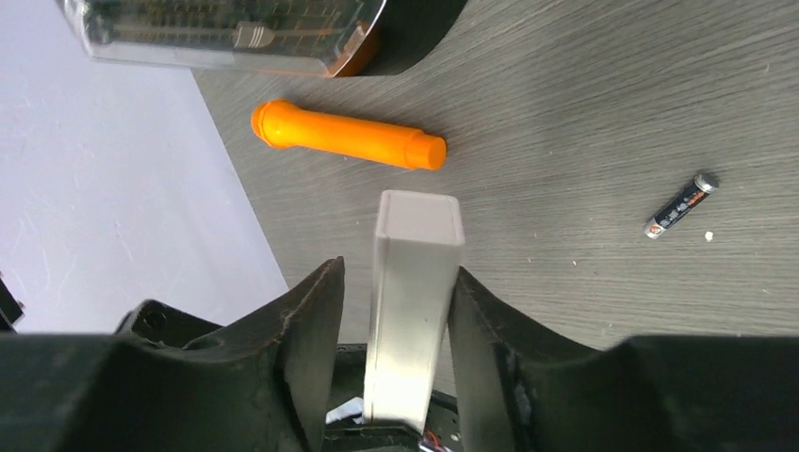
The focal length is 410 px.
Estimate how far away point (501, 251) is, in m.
0.321
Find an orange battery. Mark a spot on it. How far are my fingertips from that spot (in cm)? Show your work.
Where the fingertips would meet: at (393, 273), depth: about 14.9 cm
Orange battery: at (349, 137), depth: about 34.5 cm
Forward = object depth - fingertip depth = 34.5 - 14.9 = 19.6 cm
Right of the fingertips: about -4.2 cm
Down from the fingertips: about -9.3 cm
Distance = sqrt(forward^2 + right^2 + down^2) = sqrt(19.6^2 + (-4.2)^2 + (-9.3)^2) = 22.1 cm
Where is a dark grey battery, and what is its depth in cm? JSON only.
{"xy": [680, 206], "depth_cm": 21.0}
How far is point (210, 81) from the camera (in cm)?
56.1
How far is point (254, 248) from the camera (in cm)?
71.4
